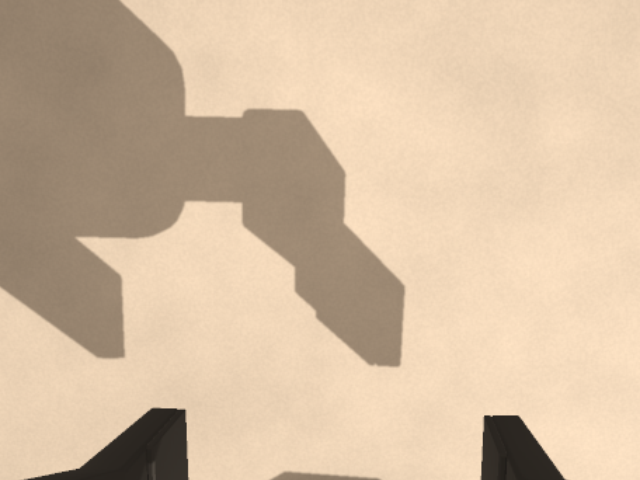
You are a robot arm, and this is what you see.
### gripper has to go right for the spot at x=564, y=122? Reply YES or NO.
YES

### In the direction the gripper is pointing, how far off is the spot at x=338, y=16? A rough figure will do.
3cm along the approach axis.

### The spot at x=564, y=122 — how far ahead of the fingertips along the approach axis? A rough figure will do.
3cm in the pointing direction.

